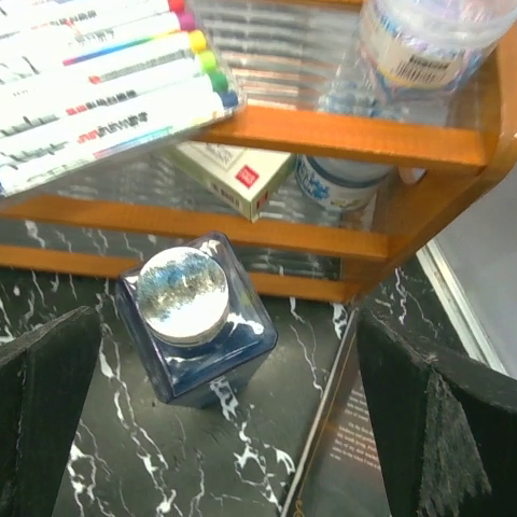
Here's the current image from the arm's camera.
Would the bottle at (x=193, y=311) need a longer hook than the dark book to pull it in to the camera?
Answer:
no
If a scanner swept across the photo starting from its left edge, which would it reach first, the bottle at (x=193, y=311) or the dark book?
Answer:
the bottle
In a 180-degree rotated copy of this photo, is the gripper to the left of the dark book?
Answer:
no
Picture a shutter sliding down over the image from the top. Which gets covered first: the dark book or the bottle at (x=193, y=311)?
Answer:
the bottle
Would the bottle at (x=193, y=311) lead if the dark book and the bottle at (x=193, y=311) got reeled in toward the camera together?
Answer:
yes
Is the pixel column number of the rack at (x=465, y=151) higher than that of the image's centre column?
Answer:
yes
